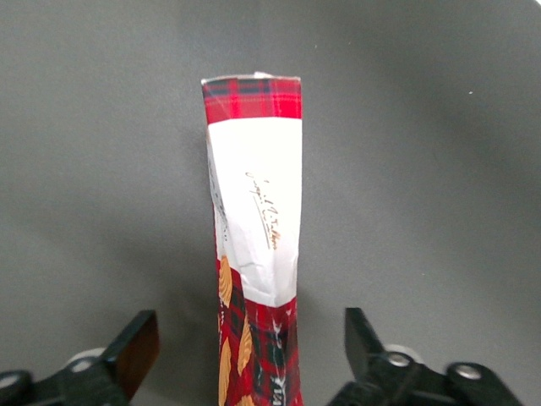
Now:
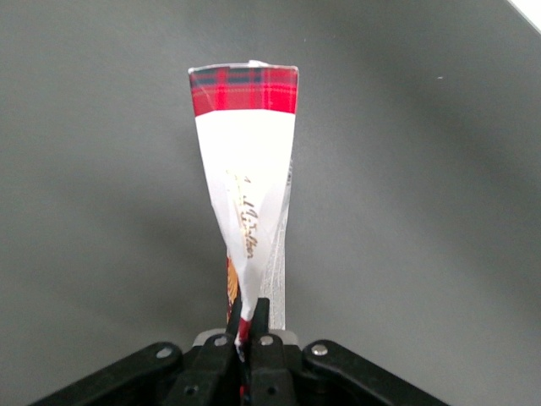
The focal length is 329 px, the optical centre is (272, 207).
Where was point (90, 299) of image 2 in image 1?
[44, 356]
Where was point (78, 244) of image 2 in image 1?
[33, 284]
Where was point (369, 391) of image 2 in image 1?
on the gripper
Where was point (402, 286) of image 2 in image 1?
[433, 338]
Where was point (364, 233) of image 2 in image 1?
[387, 273]
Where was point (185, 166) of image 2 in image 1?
[171, 189]
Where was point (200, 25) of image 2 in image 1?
[194, 27]
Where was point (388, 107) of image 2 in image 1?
[412, 124]
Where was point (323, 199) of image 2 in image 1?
[337, 231]
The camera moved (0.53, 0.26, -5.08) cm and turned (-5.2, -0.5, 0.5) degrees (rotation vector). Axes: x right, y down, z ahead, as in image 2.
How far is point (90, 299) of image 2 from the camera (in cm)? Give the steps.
In image 1: (44, 356)
Lens distortion: small
Corrected for the turn = (44, 356) rotated by (5.2, 0.5, -0.5) degrees = (57, 322)
Shift in x = 57 − 90 = -33 px
Pixels from centre = 57 − 272 = -215 px
Depth = (focal length × move right − pixels from centre × move ahead) / shift = (329 × 0.53 − (-215) × (-5.08)) / (-33) = (174.37 − 1092.2) / (-33) = -917.83 / (-33) = 27.8 cm
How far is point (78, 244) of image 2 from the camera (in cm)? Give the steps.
In image 1: (33, 284)
Lens distortion: small
Corrected for the turn = (33, 284) rotated by (5.2, 0.5, -0.5) degrees = (42, 255)
Shift in x = 42 − 78 = -36 px
Pixels from centre = 42 − 272 = -230 px
Depth = (focal length × move right − pixels from centre × move ahead) / shift = (329 × 0.53 − (-230) × (-5.08)) / (-36) = (174.37 − 1168.4) / (-36) = -994.03 / (-36) = 27.6 cm
